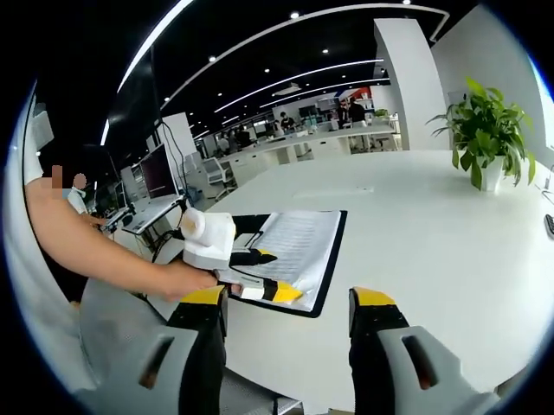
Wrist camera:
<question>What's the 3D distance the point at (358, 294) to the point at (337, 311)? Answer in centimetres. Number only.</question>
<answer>17.7</answer>
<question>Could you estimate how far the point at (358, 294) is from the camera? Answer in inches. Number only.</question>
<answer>3.6</answer>
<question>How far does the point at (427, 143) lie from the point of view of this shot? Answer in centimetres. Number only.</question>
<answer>194.4</answer>
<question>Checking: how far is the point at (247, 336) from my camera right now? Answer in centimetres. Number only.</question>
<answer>22.7</answer>
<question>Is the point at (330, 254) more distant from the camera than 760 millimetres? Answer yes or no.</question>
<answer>no</answer>
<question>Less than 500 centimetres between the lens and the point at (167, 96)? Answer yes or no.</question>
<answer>yes</answer>
